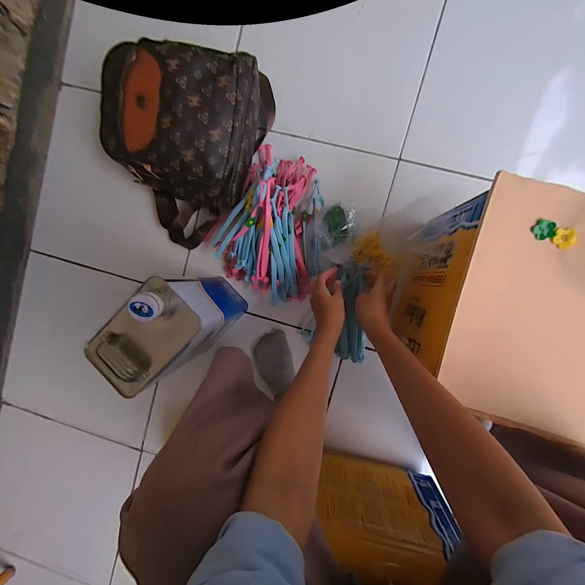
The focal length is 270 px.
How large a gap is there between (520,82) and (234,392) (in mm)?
911

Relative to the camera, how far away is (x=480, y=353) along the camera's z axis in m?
0.327

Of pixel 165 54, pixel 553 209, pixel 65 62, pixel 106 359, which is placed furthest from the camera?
pixel 65 62

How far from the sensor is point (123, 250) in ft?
2.151

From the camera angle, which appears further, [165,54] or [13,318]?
[13,318]

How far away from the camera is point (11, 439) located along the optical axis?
713 mm

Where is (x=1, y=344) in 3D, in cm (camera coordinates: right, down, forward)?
(-69.7, 12.5, 64.4)

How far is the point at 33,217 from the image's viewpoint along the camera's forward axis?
0.636 m

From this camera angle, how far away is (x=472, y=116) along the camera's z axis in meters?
0.704

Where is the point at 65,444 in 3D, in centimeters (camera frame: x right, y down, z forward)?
(-70.8, 47.4, 83.7)

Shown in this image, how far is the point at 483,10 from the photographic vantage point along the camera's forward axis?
0.590 metres

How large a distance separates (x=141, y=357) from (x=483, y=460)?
0.422 m

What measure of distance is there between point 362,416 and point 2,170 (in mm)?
948

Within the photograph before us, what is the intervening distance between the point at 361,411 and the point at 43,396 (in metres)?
0.867

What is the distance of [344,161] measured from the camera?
0.565 metres

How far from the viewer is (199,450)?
0.244m

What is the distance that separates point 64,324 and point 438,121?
118.3cm

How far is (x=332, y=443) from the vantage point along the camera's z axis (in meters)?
0.621

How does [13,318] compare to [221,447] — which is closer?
[221,447]

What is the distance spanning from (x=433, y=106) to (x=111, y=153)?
31.00 inches

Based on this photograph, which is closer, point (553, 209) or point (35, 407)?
point (553, 209)

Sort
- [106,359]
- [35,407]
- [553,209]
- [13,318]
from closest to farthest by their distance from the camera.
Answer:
[553,209] < [106,359] < [13,318] < [35,407]

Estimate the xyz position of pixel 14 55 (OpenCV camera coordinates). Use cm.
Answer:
(-56.1, -48.0, 54.3)
